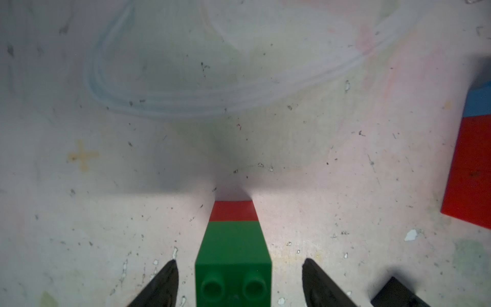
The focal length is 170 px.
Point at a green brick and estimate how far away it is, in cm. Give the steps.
Position in the image: (233, 253)
Opposite edges: (195, 264), (271, 264)
Span in the image = 271 - 195 = 76 px
Physical span ≈ 3.1 cm
Depth = focal length × physical span / span in the image = 170 × 3.1 / 76 = 6.9 cm
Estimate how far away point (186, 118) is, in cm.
13.6
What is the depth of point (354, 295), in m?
0.157
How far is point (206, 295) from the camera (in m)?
0.068
